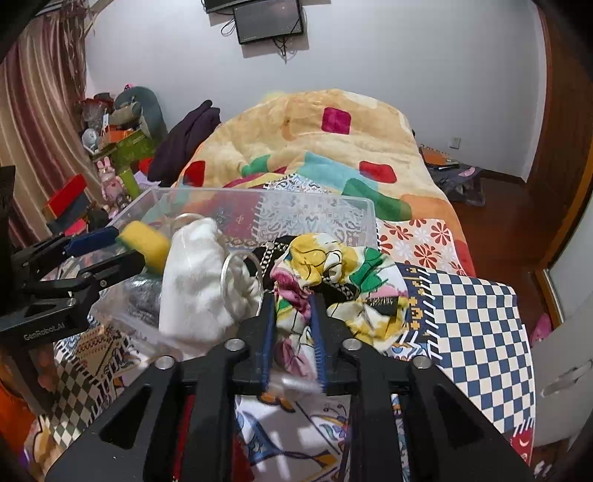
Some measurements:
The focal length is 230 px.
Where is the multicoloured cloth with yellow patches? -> It is in the clear plastic bin, to the right of the white cloth.
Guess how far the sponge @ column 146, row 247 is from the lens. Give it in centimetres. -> It's 17.0 centimetres away.
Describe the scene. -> A room has a large heap covered in colourful patterned fabrics, with a clear plastic bin of cloths in front of it. Black gripper arms reach in from the bottom and left. A striped curtain and a cluttered pile of items are at the left, and a wooden door frame is at the right.
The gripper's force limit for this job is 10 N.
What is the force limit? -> 10 N
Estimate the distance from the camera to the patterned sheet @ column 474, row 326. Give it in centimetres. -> Roughly 15.8 centimetres from the viewpoint.
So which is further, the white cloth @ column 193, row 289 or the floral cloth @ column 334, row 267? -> That's the floral cloth.
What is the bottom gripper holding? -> It seems to be holding nothing, though its tips are in front of the multicoloured cloth.
